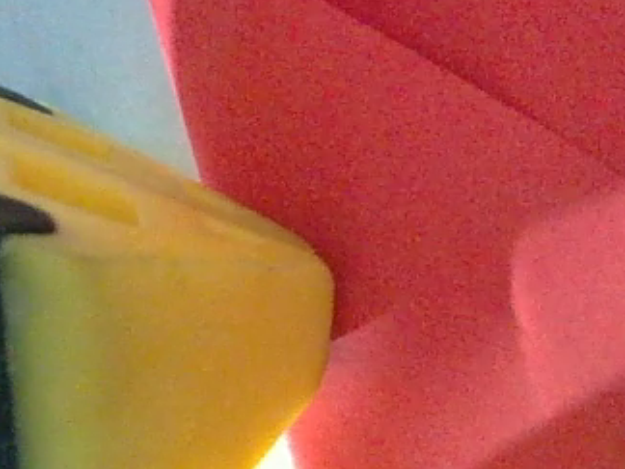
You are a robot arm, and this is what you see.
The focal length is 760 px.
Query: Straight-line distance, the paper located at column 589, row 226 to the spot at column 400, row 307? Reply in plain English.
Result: Estimated: 0.8 inches.
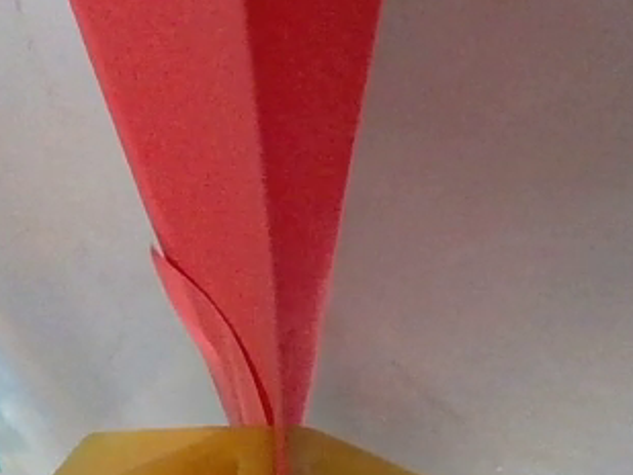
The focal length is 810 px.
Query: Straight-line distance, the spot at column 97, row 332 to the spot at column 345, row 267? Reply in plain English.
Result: Estimated: 4.9 inches.
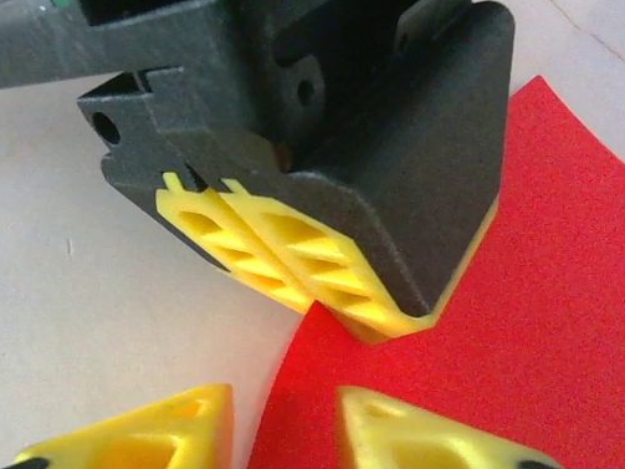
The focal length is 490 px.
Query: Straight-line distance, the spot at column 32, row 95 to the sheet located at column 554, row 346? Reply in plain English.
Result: Estimated: 6.7 inches.
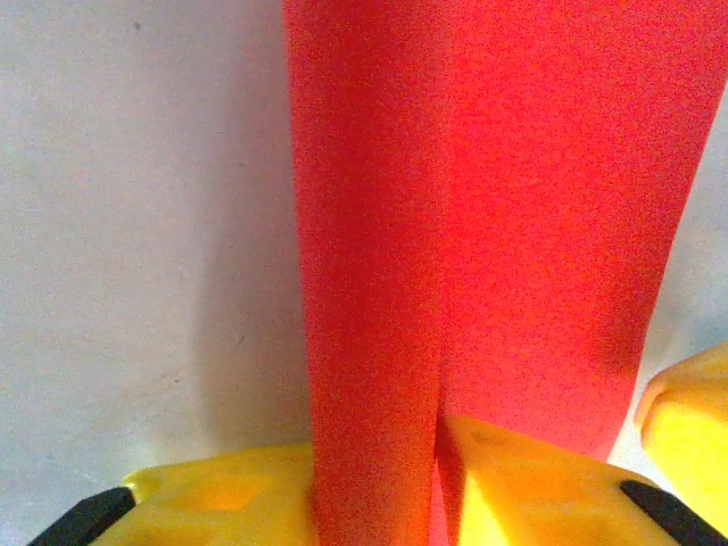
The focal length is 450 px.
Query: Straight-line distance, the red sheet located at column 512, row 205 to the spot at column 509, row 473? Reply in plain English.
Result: Estimated: 1.8 inches.
